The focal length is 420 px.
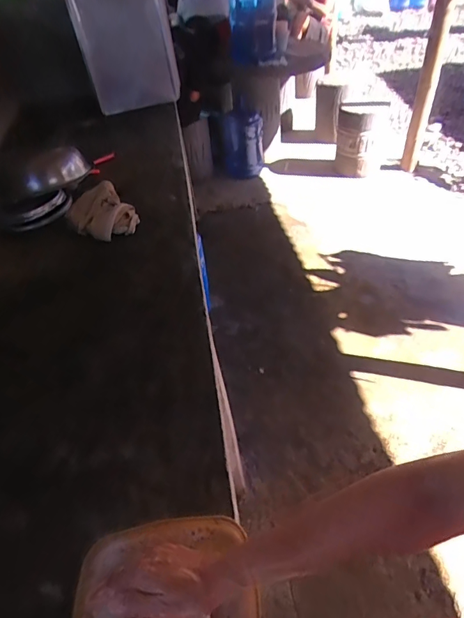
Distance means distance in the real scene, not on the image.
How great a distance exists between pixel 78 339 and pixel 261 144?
7.503ft

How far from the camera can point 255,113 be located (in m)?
2.542

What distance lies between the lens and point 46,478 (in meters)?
0.631

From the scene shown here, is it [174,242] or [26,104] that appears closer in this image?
[174,242]

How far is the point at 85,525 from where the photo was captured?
581 mm

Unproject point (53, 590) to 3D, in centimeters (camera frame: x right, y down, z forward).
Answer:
(-22.9, 36.2, 53.3)

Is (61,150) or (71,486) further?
(61,150)

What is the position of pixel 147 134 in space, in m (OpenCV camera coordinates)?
(-0.284, -0.586, 1.393)

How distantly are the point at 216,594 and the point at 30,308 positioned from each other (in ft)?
2.394

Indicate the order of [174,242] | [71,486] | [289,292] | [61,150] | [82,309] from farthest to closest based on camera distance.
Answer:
[289,292], [61,150], [174,242], [82,309], [71,486]

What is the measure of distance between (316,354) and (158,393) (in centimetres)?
111.5

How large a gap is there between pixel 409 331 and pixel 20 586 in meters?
1.604

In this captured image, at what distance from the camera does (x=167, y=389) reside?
709mm

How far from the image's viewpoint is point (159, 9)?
5.580 feet

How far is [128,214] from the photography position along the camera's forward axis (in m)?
1.108

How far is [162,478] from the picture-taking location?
619 millimetres

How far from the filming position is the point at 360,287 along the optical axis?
1922mm

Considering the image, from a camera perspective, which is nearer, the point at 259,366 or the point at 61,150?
the point at 61,150

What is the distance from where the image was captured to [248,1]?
2.222 meters

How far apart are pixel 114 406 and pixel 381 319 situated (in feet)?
4.511

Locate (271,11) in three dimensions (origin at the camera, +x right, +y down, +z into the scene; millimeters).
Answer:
(212, -1606, 2237)

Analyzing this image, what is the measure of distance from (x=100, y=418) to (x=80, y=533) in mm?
176

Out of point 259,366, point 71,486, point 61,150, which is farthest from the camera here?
point 259,366
